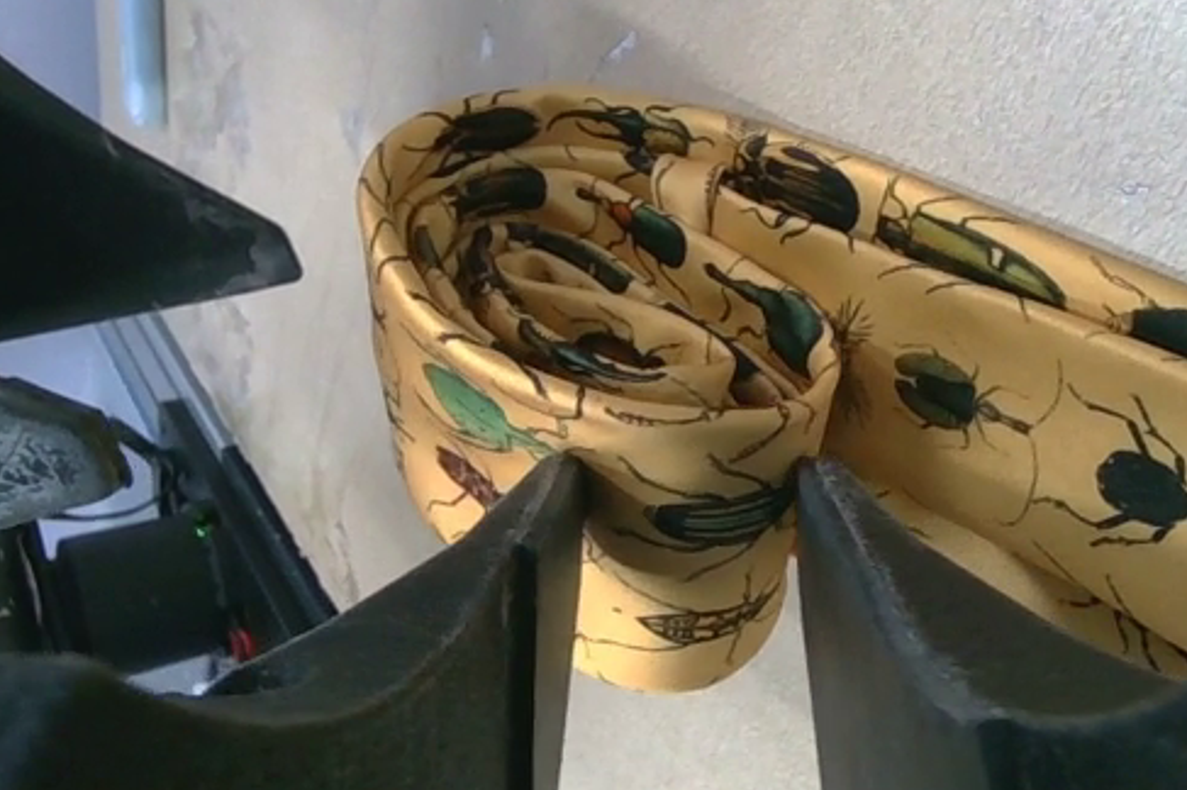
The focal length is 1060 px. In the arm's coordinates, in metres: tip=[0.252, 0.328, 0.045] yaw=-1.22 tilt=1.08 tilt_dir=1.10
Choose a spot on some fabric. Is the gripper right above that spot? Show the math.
Fabric: at (690, 298)
Going straight down, the gripper lands at: (688, 474)
Gap right in the image ≈ -0.015 m
Gap up in the image ≈ 0.023 m
Image right, in the arm's axes = (cos(yaw), sin(yaw)) = (cos(-1.22), sin(-1.22)) = (0.344, -0.939)
Image up, in the arm's axes = (-sin(yaw), cos(yaw)) = (0.939, 0.344)
Move = gap right × image right + gap up × image up = -0.015 × (0.344, -0.939) + 0.023 × (0.939, 0.344) = (0.016, 0.022) m
New position = tip + move = (0.252, 0.328) + (0.016, 0.022) = (0.268, 0.350) m
Distance to move = √(0.016² + 0.022²) = 0.027 m
Lined up (within 0.02 m)? 0.027 ≥ 0.02, so no
